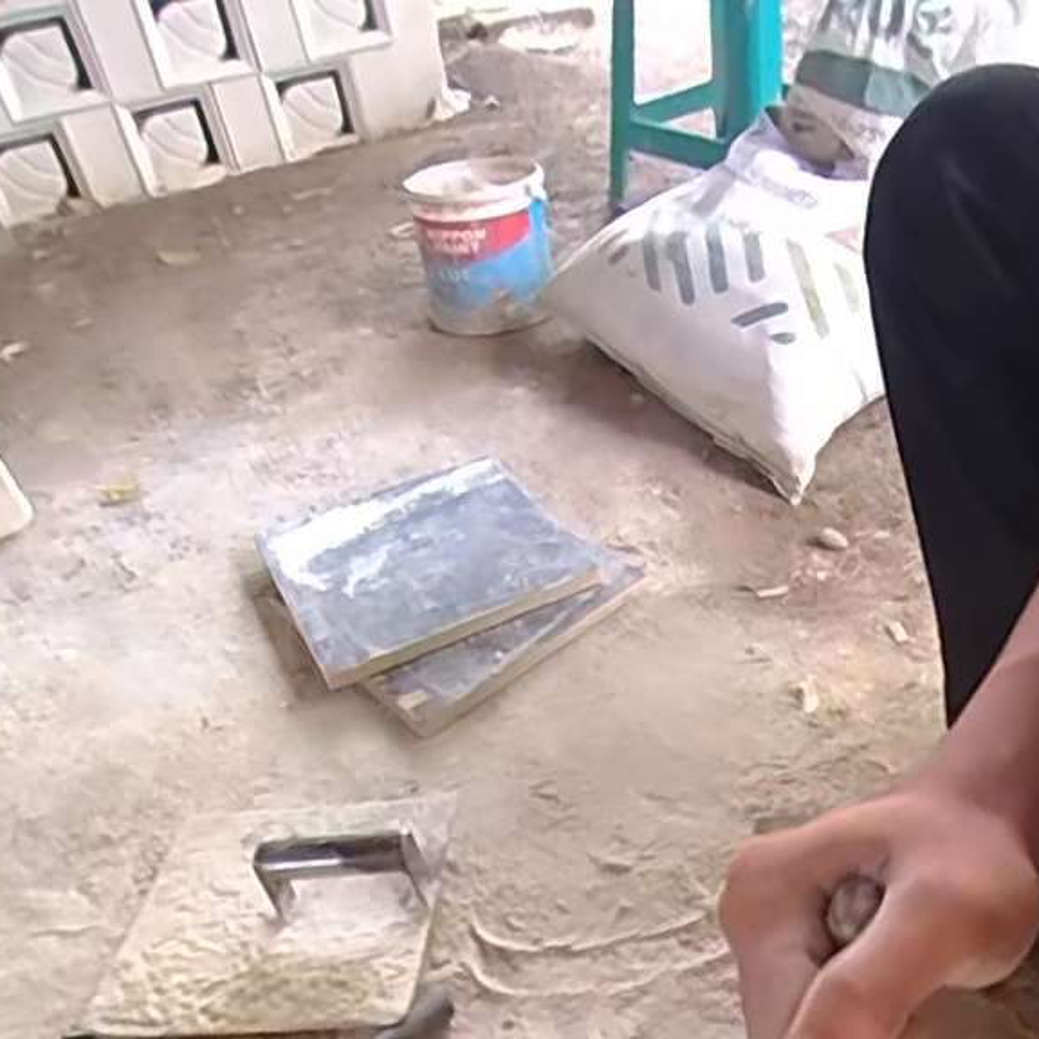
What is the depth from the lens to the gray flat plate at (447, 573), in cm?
95.5
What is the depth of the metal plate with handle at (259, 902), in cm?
66.1
